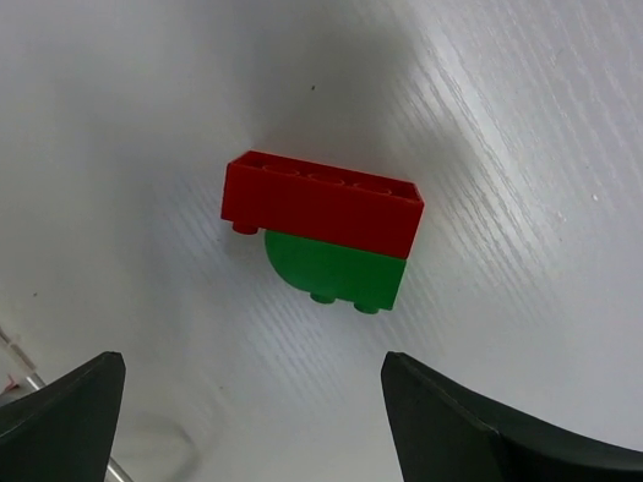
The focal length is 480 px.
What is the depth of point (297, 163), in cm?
17.4
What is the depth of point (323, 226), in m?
0.155
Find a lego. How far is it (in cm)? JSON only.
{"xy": [277, 193], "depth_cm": 15.4}
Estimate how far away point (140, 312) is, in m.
0.218
